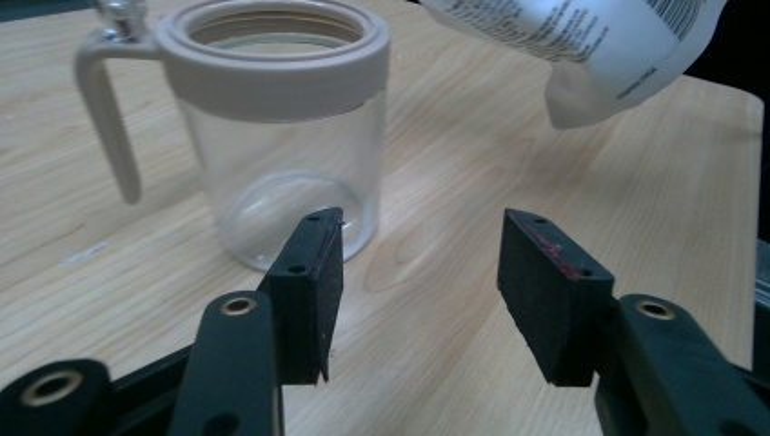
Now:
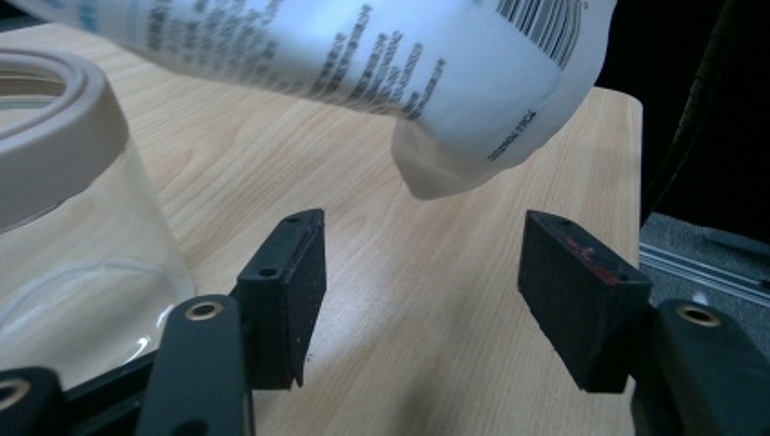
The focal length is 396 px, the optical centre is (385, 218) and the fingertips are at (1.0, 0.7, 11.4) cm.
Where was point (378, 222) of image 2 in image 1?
[514, 173]
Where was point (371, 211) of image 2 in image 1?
[507, 165]
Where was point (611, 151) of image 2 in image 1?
[730, 127]
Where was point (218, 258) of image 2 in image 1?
[393, 180]
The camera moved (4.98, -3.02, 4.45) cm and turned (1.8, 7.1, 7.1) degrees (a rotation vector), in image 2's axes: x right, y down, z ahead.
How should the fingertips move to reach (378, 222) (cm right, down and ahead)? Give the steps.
Match in image 1: (514, 173)
Lens distortion: small
Corrected for the turn = (514, 173) rotated by (-1.8, -7.1, -7.1) degrees = (456, 175)
Shift in x = 456 - 378 = 78 px
Pixels from centre = 456 - 385 = 71 px
Depth = (focal length × move right - pixels from centre × move ahead) / shift = (396 × 4.98 - 71 × 4.45) / 78 = (1972.08 - 315.95) / 78 = 1656.13 / 78 = 21.2 cm
Right of the camera = (x - centre x) × depth / focal length = (378 - 385) × 21.2 / 396 = -0.4 cm
Down from the camera = (y - centre y) × depth / focal length = (222 - 218) × 21.2 / 396 = 0.2 cm
From the fingertips = (right, down, depth) - fingertips = (-0.4, 0.2, 21.2) - (1.0, 0.7, 11.4) = (-1.4, -0.5, 9.8) cm
If I closed now, would that point be between the fingertips? no
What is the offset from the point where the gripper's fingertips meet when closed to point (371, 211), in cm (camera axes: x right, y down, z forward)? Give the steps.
Match in image 1: (507, 165)
Lens distortion: small
Corrected for the turn = (507, 165) rotated by (-1.8, -7.1, -7.1) degrees = (448, 168)
Shift in x = 448 - 371 = 77 px
Pixels from centre = 448 - 385 = 63 px
Depth = (focal length × move right - pixels from centre × move ahead) / shift = (396 × 4.98 - 63 × 4.45) / 77 = (1972.08 - 280.35) / 77 = 1691.73 / 77 = 22.0 cm
Right of the camera = (x - centre x) × depth / focal length = (371 - 385) × 22.0 / 396 = -0.8 cm
Down from the camera = (y - centre y) × depth / focal length = (211 - 218) × 22.0 / 396 = -0.4 cm
From the fingertips = (right, down, depth) - fingertips = (-0.8, -0.4, 22.0) - (1.0, 0.7, 11.4) = (-1.8, -1.1, 10.6) cm
If I closed now, would that point be between the fingertips? no
